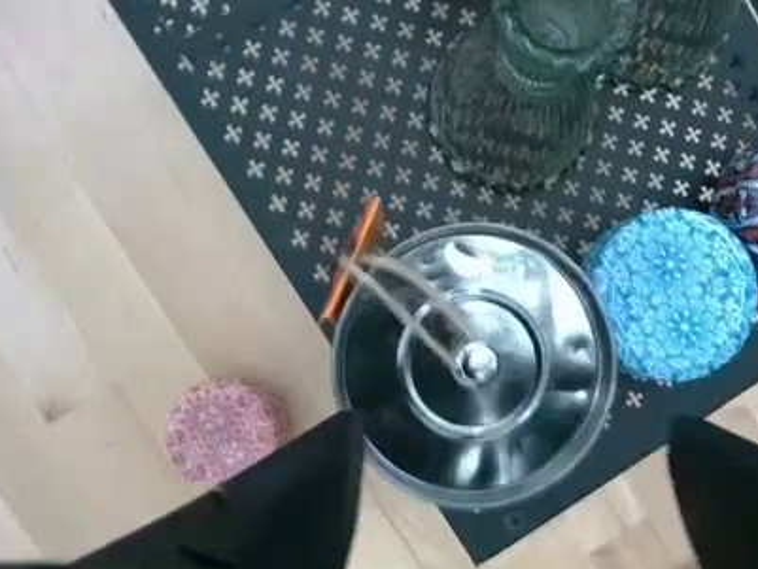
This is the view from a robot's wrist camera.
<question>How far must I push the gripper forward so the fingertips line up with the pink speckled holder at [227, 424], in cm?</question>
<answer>20.5 cm</answer>
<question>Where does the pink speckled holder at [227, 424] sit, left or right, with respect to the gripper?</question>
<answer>Left</answer>
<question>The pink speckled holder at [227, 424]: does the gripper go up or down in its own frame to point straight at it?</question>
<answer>Down</answer>
